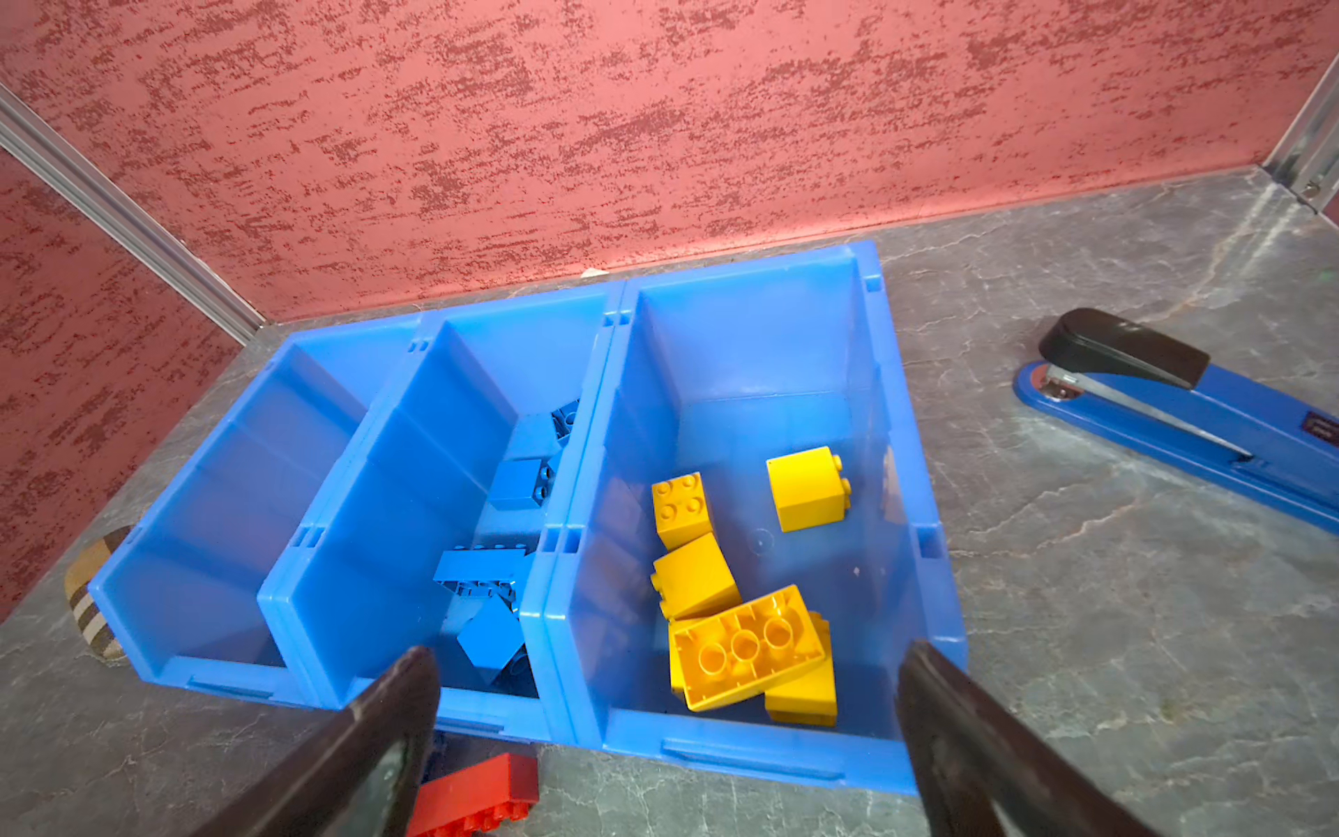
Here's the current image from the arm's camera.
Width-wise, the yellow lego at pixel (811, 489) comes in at 0.04 meters.
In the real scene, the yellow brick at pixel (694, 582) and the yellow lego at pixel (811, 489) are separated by 0.08 meters, point to point.
